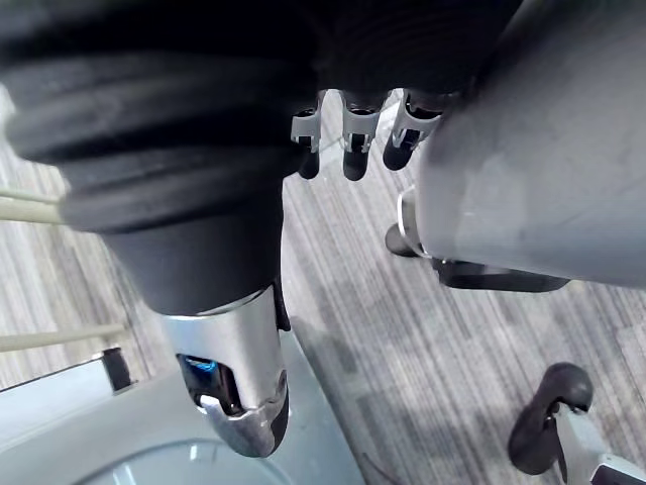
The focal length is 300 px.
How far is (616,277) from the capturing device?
0.244 feet

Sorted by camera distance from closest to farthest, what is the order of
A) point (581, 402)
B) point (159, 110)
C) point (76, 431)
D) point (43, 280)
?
1. point (159, 110)
2. point (76, 431)
3. point (581, 402)
4. point (43, 280)

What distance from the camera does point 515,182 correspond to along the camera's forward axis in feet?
0.282

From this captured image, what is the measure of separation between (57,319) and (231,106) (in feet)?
3.523

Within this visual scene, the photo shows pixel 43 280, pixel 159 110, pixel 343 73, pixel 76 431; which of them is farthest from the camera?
pixel 43 280

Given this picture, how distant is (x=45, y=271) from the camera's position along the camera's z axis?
33.34 inches

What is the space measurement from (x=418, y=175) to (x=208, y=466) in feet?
1.171

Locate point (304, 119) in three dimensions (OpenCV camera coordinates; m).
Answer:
(-0.004, -0.052, 0.119)

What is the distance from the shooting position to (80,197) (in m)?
0.055

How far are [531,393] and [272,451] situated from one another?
0.519 metres

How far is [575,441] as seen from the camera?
0.367m

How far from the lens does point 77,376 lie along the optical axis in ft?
2.228

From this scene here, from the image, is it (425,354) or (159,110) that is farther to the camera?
(425,354)

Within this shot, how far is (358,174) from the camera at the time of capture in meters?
0.173

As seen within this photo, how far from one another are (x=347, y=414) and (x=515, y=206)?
0.558m

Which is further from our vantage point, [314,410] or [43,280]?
[43,280]

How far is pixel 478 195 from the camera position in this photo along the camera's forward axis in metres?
0.104

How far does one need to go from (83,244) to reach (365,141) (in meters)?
0.884

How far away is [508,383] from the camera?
0.477 m

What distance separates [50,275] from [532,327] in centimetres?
112.7

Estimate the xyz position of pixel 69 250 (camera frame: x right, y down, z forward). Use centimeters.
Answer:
(-65.0, -0.9, 80.7)

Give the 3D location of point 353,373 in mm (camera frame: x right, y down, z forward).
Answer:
(71, 216, 549)

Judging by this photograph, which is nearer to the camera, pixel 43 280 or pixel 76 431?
pixel 76 431
